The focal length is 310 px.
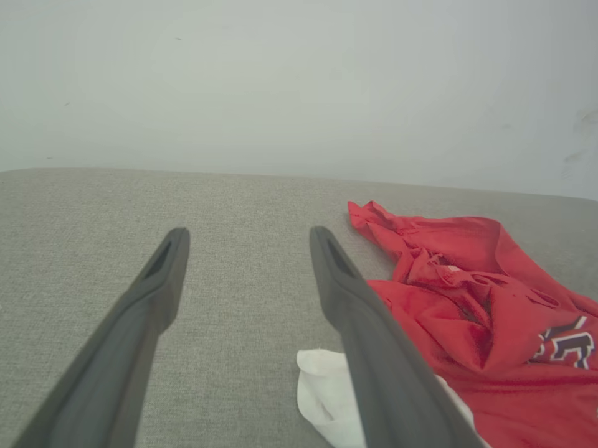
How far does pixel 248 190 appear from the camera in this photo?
1.306 ft

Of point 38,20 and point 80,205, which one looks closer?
point 80,205

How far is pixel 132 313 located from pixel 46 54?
59.2 centimetres

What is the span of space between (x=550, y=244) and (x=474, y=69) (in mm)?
350

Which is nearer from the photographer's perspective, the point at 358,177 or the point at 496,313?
the point at 496,313

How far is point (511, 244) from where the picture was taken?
10.77 inches

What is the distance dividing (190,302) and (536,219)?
1.515 ft

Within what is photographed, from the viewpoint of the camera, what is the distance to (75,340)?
195mm

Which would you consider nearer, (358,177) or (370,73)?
(370,73)

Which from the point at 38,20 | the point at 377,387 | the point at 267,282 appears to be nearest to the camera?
the point at 377,387

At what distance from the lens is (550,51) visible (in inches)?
22.42

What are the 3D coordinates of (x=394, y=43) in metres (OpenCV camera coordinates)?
(0.159, -0.303, 0.516)

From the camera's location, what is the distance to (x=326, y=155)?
2.012 feet

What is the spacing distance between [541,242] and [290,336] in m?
0.342

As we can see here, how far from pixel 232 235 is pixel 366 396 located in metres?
0.258

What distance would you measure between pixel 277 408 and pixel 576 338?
0.688 ft

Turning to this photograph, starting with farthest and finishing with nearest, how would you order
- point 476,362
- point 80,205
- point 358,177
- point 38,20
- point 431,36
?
point 358,177
point 431,36
point 38,20
point 80,205
point 476,362

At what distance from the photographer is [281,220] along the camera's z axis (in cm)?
34.5

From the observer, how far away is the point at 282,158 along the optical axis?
0.601m

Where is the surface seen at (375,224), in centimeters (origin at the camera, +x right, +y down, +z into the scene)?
(7.8, 0.0, 32.8)

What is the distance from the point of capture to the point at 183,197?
1.185 feet

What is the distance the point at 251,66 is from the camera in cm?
49.5

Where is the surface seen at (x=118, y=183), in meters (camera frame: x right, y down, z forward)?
(-0.240, -0.054, 0.377)
